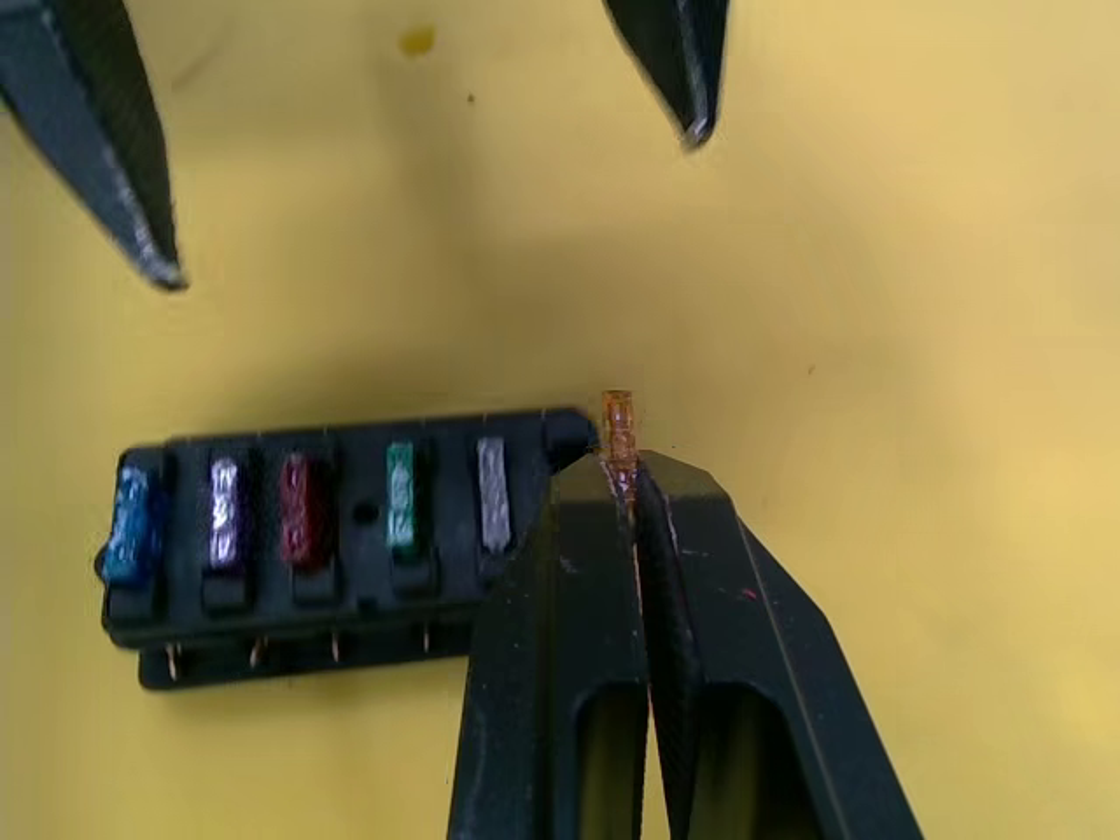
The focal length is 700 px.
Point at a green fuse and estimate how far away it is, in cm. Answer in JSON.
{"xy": [398, 459], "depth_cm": 12.7}
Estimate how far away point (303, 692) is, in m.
0.135
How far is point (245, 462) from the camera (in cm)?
12.8
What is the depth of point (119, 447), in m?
0.150
